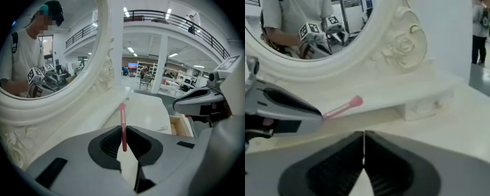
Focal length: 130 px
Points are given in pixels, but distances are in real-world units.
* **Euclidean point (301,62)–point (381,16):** 26 cm.
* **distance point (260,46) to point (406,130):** 47 cm.
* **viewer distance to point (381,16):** 31 cm.
